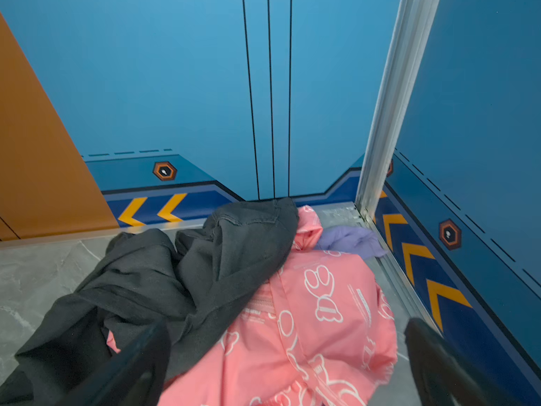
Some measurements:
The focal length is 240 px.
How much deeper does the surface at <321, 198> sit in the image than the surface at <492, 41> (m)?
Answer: About 0.336 metres.
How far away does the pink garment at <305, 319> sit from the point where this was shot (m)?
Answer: About 0.265 metres.
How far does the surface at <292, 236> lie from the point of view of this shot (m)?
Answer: Estimated at 0.353 metres.
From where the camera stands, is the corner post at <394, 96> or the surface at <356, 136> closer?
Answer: The corner post at <394, 96>, I think.
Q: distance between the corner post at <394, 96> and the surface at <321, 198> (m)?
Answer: Straight line: 0.268 metres.
